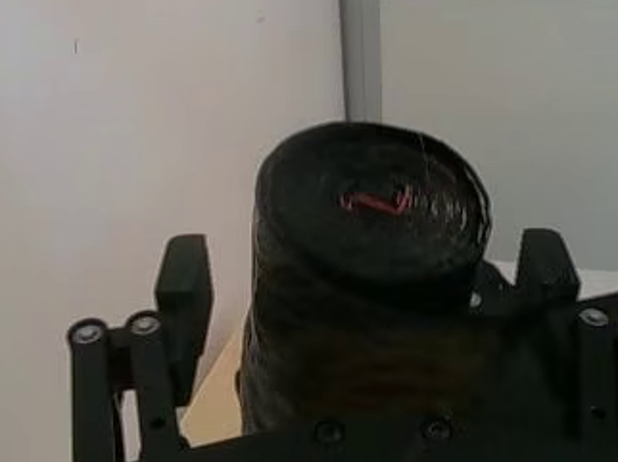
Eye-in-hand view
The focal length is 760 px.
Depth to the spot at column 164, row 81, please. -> I'd estimate 35.8 centimeters.
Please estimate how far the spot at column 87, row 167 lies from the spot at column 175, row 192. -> They're about 8.4 centimeters apart.
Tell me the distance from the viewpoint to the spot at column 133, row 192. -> Depth: 34.3 centimeters.
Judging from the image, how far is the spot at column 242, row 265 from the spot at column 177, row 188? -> I'd say 11.6 centimeters.
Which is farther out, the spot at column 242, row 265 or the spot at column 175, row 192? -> The spot at column 242, row 265 is deeper.
